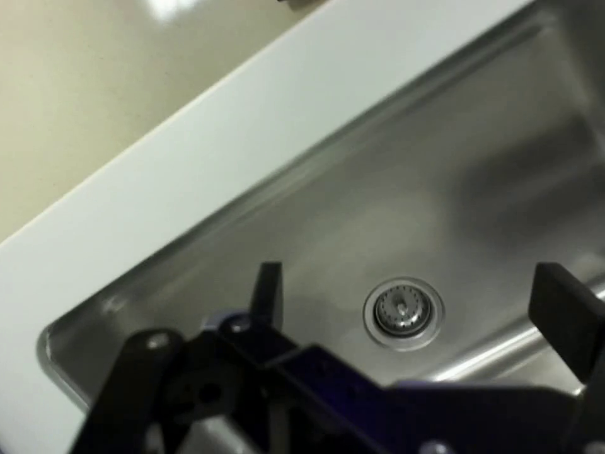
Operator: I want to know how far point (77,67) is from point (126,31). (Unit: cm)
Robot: Just about 18.6 centimetres.
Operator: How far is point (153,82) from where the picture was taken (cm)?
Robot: Depth: 136.7 centimetres.
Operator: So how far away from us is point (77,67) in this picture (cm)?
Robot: I'd estimate 137.8 centimetres.
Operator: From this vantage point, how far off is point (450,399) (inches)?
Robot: It's roughly 3.6 inches from the lens.
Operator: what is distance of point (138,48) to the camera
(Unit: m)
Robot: 1.348 metres from the camera.
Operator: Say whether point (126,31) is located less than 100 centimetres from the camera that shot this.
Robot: no
